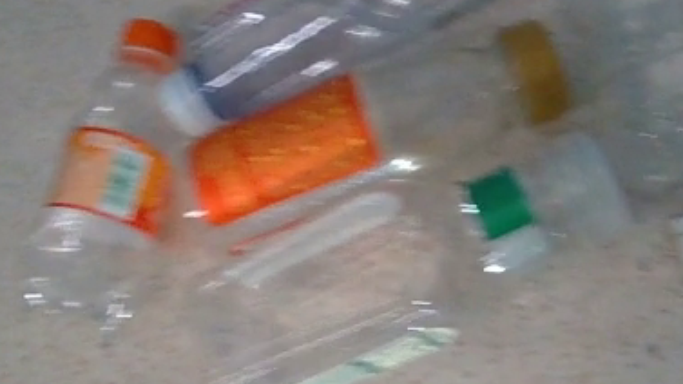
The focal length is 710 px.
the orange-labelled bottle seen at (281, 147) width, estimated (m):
0.044
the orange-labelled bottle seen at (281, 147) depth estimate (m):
0.275
